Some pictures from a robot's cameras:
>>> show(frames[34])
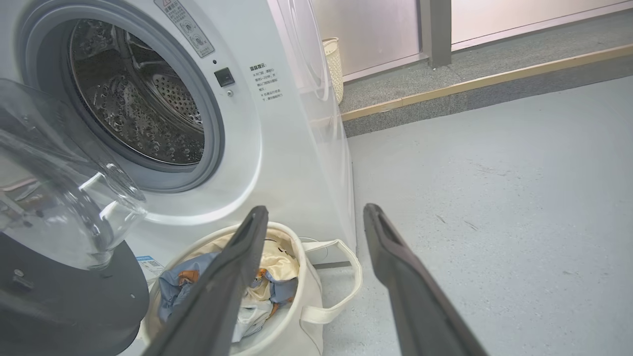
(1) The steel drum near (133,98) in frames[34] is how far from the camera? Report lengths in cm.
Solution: Approx. 65 cm
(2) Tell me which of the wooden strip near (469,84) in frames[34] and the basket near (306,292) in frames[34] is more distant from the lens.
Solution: The wooden strip
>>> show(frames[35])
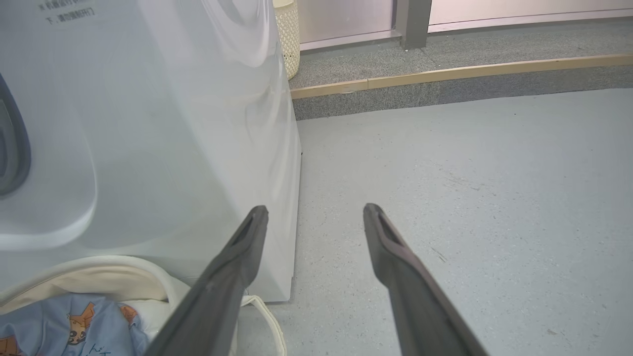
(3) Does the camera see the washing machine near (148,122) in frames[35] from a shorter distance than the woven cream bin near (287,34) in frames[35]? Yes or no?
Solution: Yes
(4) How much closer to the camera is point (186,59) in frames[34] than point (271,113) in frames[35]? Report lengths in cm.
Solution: 6 cm
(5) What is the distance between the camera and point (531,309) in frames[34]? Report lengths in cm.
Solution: Approx. 41 cm
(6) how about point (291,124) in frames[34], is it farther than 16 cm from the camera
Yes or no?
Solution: Yes
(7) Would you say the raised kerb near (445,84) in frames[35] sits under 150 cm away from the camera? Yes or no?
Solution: Yes
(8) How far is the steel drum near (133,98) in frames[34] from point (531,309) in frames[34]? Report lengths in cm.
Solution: Approx. 101 cm
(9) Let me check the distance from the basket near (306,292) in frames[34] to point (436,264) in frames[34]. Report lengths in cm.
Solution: Approx. 33 cm
